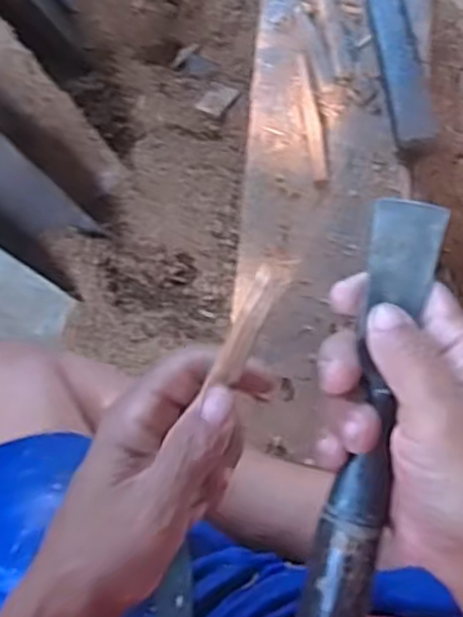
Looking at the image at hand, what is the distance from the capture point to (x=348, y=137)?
71.5 centimetres

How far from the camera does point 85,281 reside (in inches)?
43.90

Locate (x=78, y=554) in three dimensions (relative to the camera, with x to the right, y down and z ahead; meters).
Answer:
(-0.065, 0.106, 0.366)

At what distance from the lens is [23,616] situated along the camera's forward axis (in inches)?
14.79

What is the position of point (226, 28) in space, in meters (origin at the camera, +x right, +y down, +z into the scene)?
(-0.009, -0.516, 1.344)

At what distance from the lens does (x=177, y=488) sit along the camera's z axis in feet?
1.165

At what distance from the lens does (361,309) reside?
351 millimetres

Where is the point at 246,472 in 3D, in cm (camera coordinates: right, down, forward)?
(1.5, 12.2, 60.6)

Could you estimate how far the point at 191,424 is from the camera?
364 millimetres

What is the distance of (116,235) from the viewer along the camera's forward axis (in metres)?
1.200

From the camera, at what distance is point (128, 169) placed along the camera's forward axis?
1.211 metres

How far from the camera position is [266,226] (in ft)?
2.335
